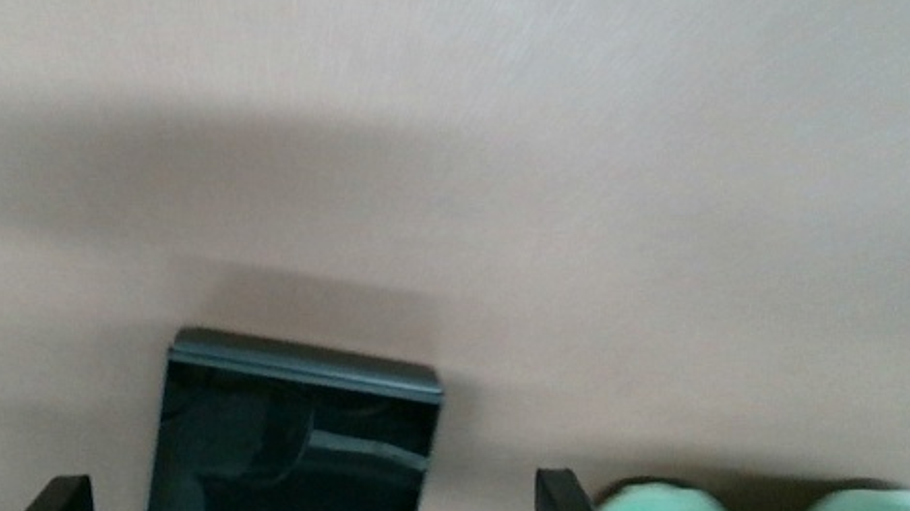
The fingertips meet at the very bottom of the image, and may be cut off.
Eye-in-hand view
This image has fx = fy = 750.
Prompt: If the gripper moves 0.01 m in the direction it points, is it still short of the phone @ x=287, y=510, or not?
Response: yes

